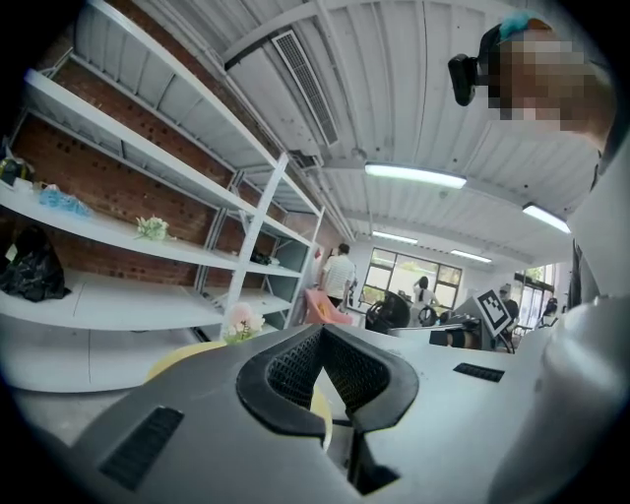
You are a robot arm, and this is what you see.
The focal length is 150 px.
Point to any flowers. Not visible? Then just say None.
(240, 322)
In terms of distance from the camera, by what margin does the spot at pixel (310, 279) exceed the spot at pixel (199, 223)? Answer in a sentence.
It's 107 cm farther away.
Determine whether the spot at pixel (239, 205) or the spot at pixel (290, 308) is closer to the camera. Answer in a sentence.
The spot at pixel (239, 205) is closer to the camera.
